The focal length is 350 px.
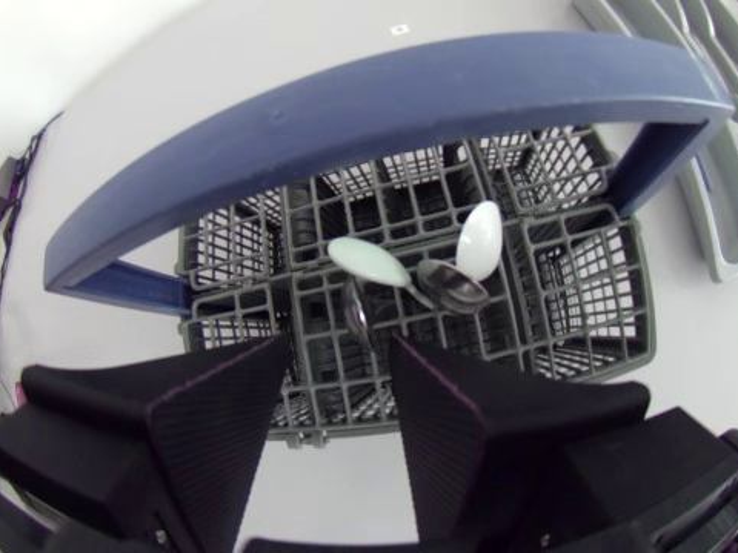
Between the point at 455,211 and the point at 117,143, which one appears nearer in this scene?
the point at 455,211

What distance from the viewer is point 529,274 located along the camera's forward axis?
0.14 m

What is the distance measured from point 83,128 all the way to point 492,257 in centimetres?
68.5

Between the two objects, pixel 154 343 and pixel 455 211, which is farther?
pixel 154 343

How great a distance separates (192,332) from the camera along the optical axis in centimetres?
15.8

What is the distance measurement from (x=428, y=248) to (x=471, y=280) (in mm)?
37

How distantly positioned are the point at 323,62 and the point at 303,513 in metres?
0.44

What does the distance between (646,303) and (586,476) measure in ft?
0.40

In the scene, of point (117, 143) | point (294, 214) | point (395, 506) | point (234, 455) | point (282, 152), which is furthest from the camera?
point (117, 143)

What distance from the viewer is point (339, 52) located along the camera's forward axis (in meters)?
0.31

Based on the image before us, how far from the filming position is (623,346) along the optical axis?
0.384 ft

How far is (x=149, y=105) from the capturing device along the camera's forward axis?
375 mm

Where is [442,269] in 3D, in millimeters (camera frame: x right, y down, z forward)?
(22, -2, 103)

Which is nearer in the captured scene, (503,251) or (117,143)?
(503,251)

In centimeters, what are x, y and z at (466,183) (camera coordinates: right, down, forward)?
(4.3, -4.0, 14.4)

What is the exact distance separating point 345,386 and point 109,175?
1.499 feet

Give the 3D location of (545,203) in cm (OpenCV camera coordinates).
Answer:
(7.3, -2.9, 12.9)

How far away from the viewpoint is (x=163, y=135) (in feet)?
1.16

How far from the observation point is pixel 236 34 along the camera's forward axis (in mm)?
357

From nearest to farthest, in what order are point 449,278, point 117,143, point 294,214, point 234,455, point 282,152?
point 282,152, point 234,455, point 449,278, point 294,214, point 117,143

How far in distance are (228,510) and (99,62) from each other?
2.493 ft

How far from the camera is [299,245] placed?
157 millimetres

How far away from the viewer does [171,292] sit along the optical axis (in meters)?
0.15
